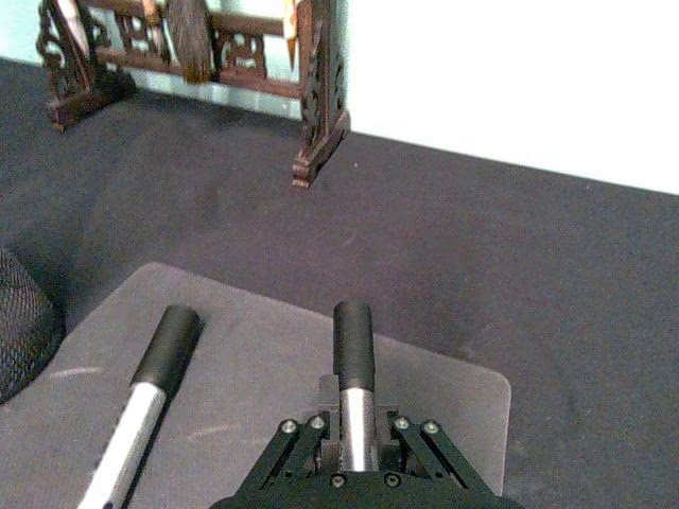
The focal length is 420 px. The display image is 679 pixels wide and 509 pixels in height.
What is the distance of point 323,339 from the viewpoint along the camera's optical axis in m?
0.228

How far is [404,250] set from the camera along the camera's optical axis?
11.03 inches

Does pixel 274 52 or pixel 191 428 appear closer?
pixel 191 428

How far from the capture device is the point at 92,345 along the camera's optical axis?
0.738ft

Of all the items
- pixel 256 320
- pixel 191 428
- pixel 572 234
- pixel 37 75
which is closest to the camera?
pixel 191 428

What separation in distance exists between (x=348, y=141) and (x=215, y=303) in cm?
20.9

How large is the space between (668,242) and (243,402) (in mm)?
299

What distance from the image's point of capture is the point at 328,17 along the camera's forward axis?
11.22 inches

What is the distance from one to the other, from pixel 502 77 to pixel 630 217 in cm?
14.2

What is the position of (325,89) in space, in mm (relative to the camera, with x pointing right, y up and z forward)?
(-9, 126, 317)

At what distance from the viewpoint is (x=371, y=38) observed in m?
0.338

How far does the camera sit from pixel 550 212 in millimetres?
310

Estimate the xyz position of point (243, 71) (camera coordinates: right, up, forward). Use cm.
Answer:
(-7.7, 15.1, 34.2)

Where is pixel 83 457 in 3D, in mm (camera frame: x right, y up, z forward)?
(-113, -90, 184)

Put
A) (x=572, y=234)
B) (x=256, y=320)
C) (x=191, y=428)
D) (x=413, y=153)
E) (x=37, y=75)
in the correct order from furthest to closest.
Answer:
1. (x=37, y=75)
2. (x=413, y=153)
3. (x=572, y=234)
4. (x=256, y=320)
5. (x=191, y=428)

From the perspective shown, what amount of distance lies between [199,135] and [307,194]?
0.141 metres

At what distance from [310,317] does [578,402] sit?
0.144 m

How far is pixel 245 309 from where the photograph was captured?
24.3 cm

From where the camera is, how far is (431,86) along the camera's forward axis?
1.128 feet

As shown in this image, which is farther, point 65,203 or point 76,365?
point 65,203

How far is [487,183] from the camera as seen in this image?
1.102 feet

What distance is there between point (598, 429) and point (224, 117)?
39.2 cm

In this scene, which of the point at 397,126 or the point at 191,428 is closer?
the point at 191,428
